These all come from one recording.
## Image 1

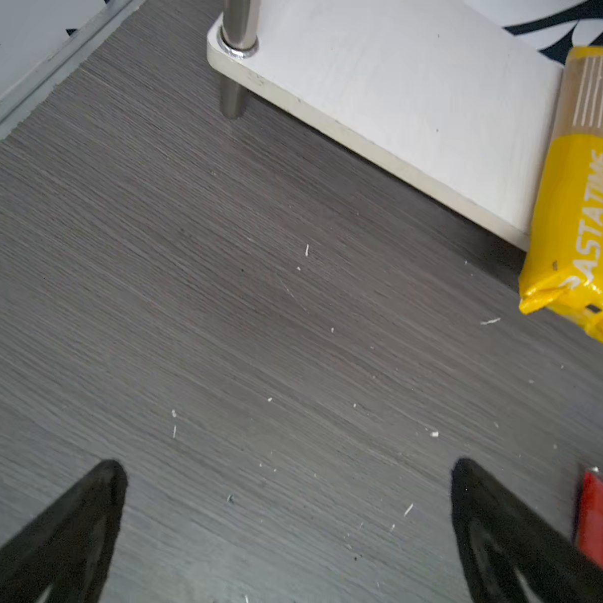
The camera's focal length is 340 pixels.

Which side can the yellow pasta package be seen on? right
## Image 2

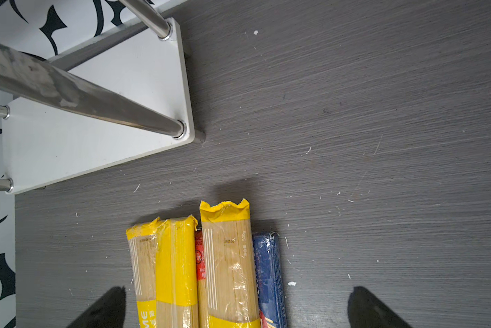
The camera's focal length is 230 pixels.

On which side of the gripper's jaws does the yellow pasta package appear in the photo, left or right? left
